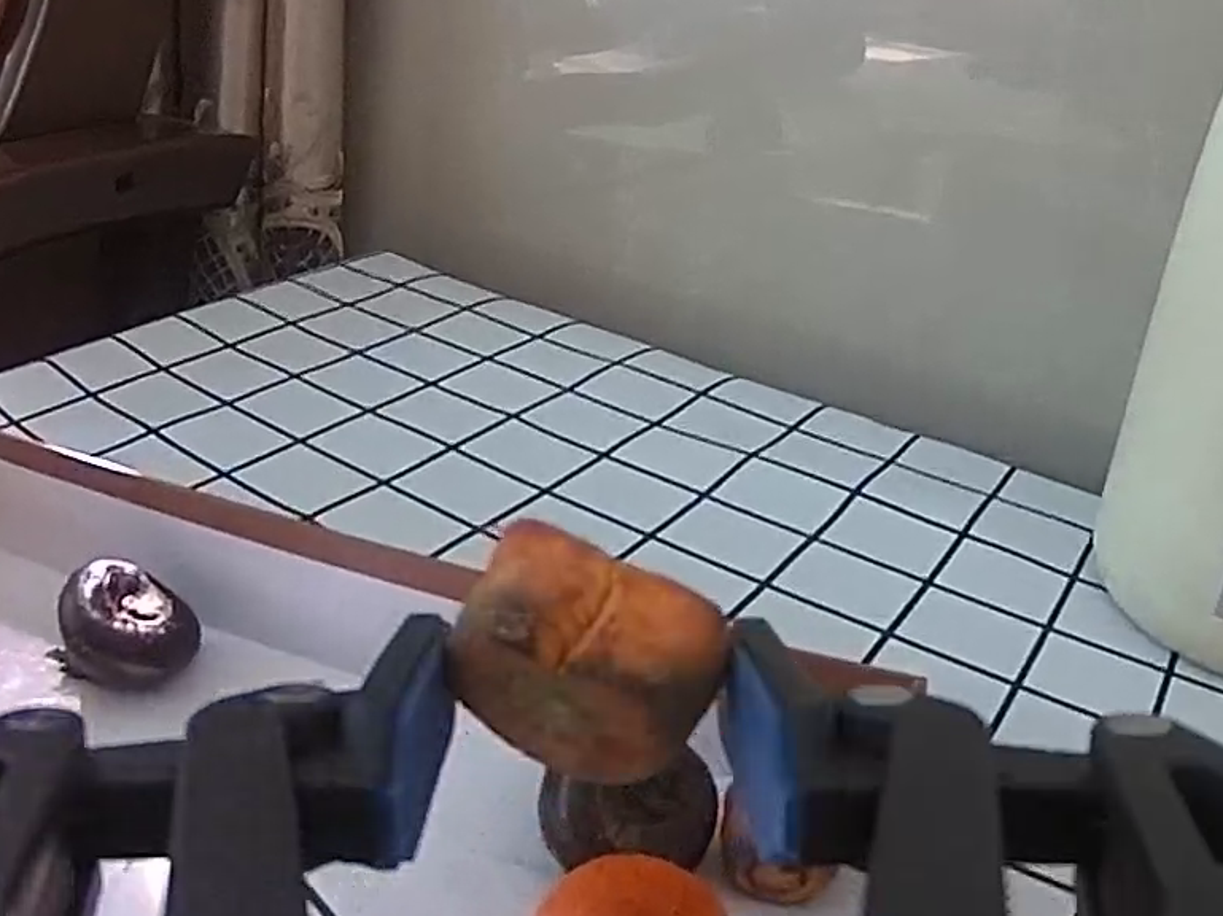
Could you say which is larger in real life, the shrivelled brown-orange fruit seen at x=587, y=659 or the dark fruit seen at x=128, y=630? dark fruit
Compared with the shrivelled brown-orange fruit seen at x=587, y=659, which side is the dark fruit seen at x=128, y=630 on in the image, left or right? left
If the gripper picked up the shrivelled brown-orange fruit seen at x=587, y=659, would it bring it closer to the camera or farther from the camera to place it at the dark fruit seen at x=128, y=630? farther
